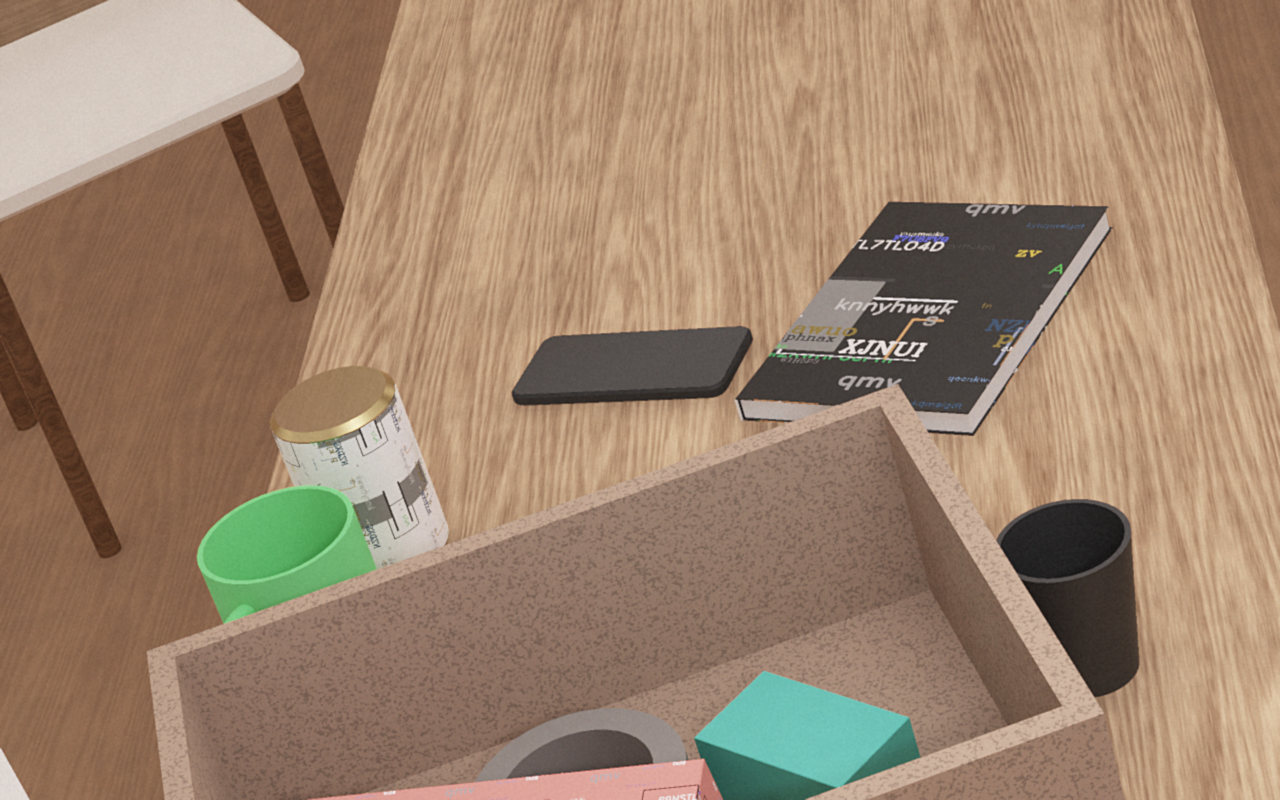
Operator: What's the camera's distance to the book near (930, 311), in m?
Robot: roughly 1.74 m
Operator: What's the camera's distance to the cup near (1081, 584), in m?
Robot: roughly 1.37 m
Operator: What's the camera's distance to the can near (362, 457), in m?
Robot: roughly 1.63 m
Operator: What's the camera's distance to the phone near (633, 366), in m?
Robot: roughly 1.79 m
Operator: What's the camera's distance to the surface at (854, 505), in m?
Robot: roughly 1.49 m
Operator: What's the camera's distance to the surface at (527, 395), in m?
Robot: roughly 1.80 m
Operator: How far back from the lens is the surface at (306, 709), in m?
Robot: roughly 1.48 m
